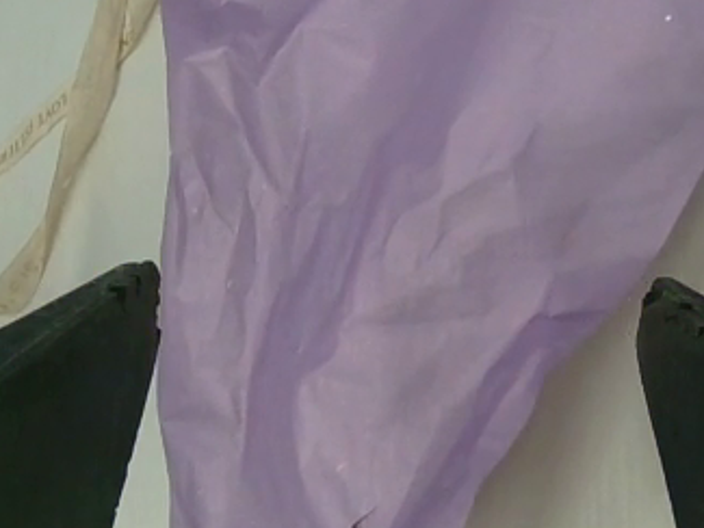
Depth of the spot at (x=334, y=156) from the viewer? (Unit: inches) That's 11.9 inches.
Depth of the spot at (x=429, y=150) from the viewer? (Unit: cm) The depth is 26.9 centimetres.
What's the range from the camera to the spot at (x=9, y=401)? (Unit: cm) Depth: 10.0 centimetres.
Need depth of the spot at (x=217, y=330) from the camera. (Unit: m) The camera is 0.336 metres from the spot at (x=217, y=330).
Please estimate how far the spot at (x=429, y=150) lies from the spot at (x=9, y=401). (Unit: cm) approx 18.8 centimetres
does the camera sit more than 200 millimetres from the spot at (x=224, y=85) Yep
